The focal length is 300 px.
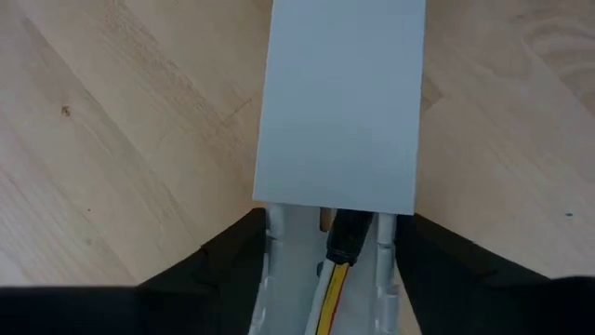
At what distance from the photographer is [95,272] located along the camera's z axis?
0.492ft

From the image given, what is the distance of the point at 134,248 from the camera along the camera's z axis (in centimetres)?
14.8

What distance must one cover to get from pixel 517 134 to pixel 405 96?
0.080m

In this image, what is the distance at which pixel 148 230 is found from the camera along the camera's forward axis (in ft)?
0.484

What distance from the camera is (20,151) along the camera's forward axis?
15.1cm

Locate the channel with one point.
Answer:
(271, 251)

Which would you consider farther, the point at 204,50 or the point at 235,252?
the point at 204,50

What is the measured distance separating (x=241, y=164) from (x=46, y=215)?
10.5 cm

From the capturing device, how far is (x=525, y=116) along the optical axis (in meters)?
0.132

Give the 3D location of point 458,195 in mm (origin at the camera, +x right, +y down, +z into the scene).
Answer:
(72, 12, 137)

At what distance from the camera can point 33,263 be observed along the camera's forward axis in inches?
5.99

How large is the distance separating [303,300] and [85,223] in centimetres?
11.5

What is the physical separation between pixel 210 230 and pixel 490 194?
0.130 meters

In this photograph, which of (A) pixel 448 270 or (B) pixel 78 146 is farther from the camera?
(B) pixel 78 146

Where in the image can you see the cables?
(327, 293)

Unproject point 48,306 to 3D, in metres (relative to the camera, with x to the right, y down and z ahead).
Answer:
(-0.029, 0.016, 0.035)

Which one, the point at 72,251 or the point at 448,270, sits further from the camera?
the point at 72,251

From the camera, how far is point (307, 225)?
134 millimetres

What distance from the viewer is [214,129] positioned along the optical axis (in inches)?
5.67
